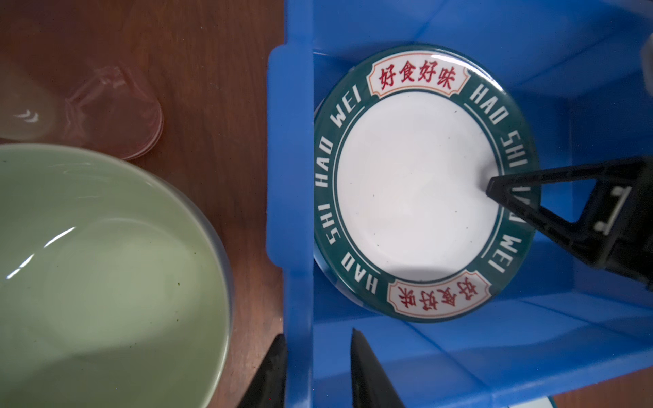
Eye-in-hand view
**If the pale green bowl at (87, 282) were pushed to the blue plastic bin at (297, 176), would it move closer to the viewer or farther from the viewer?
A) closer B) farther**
A

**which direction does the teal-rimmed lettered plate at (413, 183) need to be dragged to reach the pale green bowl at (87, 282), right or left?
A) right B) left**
B

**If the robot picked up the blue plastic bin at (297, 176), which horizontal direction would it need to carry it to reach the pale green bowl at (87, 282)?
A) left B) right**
A

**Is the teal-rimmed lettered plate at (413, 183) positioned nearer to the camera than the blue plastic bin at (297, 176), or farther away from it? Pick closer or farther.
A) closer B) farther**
B

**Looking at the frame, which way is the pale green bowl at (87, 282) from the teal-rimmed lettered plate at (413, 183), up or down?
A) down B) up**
A

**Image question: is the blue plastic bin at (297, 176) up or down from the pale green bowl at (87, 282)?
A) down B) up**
B

